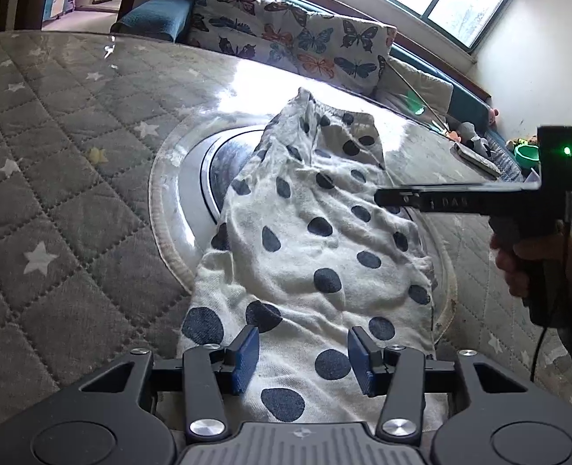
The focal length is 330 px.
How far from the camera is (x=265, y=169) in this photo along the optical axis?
0.845 ft

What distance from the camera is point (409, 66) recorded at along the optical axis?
177.5 centimetres

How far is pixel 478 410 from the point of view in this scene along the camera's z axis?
0.184ft

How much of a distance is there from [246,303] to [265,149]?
0.532 ft

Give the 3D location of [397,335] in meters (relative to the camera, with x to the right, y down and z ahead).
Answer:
(0.075, 0.069, 0.205)

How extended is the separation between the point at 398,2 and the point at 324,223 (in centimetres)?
289.3

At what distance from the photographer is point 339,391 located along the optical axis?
0.146 meters

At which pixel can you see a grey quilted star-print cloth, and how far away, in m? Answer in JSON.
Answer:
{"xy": [37, 172], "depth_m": 0.188}

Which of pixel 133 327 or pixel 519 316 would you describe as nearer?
pixel 133 327

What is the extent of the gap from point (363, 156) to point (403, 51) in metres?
1.975

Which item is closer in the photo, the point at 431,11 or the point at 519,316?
the point at 519,316

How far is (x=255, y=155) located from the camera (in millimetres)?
276

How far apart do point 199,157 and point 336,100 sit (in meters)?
0.336

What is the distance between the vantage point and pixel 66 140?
22.1cm

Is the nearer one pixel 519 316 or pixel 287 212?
pixel 287 212

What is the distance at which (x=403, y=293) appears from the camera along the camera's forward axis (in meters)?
0.235

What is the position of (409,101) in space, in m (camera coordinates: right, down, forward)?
(0.732, -0.802, 1.773)

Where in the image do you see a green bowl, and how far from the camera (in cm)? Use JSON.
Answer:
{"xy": [528, 154], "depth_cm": 181.6}

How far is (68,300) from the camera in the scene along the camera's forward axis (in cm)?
14.5
